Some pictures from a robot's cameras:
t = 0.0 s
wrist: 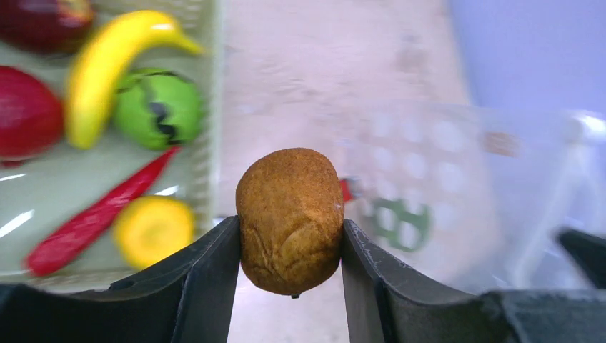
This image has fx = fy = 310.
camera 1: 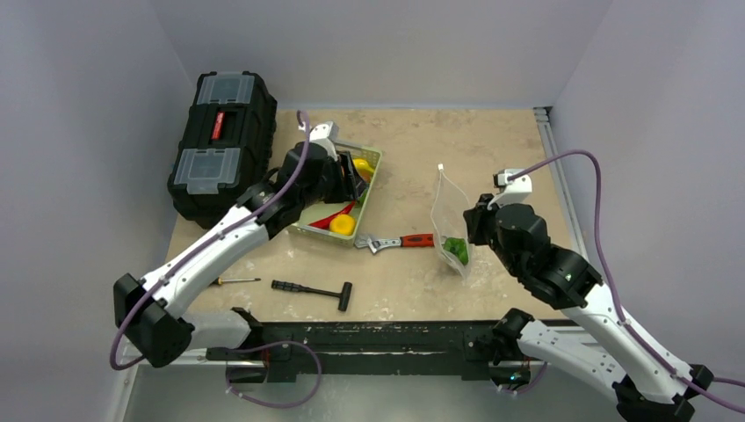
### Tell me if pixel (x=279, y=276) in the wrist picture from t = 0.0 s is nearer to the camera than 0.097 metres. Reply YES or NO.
NO

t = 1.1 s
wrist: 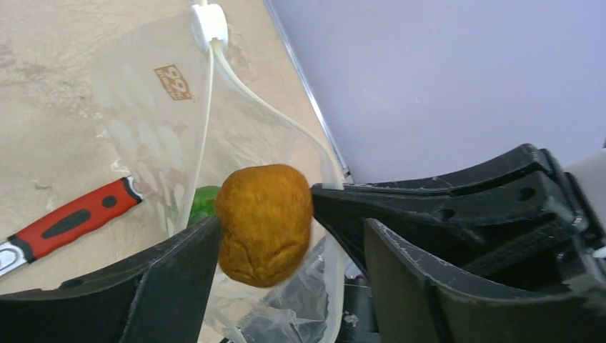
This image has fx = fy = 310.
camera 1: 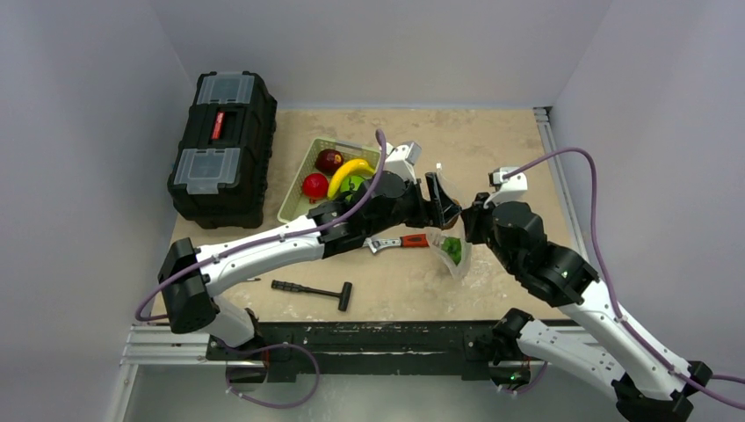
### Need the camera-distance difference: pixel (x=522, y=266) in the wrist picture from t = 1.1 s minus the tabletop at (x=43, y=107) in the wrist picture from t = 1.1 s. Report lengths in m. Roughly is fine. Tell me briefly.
Something like -0.18 metres.

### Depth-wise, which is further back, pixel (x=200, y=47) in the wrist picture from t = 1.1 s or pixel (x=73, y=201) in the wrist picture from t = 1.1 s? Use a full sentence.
Pixel (x=73, y=201) in the wrist picture from t = 1.1 s is farther.

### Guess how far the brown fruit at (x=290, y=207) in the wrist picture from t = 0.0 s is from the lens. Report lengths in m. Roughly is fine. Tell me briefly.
Its depth is about 0.13 metres.

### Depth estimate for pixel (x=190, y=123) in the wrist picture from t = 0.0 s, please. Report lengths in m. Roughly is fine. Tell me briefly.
I'd say 0.29 metres.

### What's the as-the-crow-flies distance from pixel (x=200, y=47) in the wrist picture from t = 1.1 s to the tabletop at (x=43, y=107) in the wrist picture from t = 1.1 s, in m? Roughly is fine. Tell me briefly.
They're about 0.30 metres apart.

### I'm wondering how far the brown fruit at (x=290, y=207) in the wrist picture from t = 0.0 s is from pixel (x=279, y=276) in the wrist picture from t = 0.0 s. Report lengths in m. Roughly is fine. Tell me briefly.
Somewhere around 0.03 metres.

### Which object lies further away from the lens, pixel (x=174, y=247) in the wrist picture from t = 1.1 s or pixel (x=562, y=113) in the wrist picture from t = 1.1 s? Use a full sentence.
The more distant is pixel (x=562, y=113) in the wrist picture from t = 1.1 s.

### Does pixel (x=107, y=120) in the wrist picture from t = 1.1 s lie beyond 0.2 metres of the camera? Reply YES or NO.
YES

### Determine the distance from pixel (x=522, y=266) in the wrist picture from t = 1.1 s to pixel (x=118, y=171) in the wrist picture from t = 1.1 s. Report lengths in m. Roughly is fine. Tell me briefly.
Best guess: 0.37 metres.

